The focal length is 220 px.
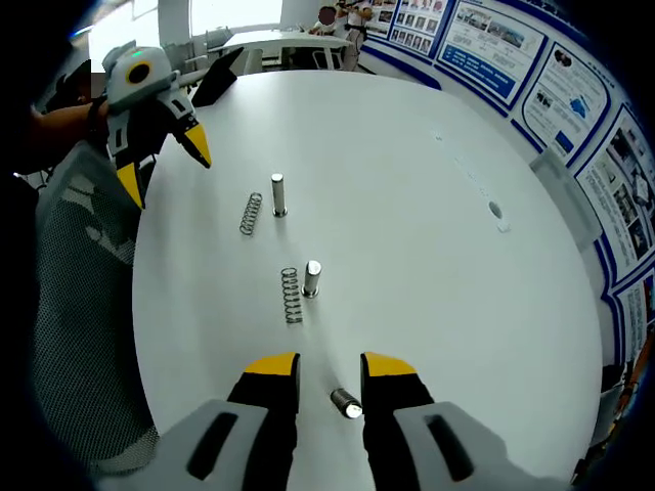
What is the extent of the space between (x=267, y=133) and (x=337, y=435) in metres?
0.429

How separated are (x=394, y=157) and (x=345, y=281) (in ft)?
0.802

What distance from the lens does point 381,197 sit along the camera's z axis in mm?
282

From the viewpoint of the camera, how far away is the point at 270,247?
225mm

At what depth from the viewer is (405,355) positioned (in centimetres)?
19.2

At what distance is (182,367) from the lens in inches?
5.97

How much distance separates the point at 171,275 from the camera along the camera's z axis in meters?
0.191

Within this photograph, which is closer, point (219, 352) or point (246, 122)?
point (219, 352)

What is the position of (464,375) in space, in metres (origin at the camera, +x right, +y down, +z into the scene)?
(0.153, 0.141, 0.185)

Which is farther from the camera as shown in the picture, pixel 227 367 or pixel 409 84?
pixel 409 84

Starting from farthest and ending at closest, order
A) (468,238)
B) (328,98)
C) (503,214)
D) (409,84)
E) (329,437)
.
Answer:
(409,84) > (328,98) > (503,214) > (468,238) > (329,437)

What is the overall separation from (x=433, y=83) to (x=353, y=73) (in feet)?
7.147

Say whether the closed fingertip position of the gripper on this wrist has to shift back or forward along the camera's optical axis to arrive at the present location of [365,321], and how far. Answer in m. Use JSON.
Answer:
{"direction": "forward", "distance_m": 0.078}

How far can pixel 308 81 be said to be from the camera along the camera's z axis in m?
0.475

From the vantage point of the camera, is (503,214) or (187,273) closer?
(187,273)

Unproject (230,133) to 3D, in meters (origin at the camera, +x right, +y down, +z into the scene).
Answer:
(-0.180, -0.214, 0.314)

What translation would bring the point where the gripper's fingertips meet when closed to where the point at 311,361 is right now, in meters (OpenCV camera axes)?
(-0.022, 0.037, 0.053)

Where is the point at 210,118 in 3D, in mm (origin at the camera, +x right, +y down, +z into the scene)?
(-257, -287, 340)

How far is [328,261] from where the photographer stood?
0.747 ft

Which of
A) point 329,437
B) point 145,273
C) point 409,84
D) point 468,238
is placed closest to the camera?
point 329,437

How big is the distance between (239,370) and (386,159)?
0.356 m

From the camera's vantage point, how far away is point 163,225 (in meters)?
0.216

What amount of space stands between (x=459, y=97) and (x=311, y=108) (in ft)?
7.660

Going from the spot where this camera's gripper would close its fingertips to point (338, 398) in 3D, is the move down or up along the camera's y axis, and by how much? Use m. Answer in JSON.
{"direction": "down", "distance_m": 0.054}

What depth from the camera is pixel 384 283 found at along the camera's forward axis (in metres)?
0.224

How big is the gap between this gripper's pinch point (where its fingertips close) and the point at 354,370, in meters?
0.074

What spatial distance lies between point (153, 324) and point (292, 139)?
33.1 centimetres
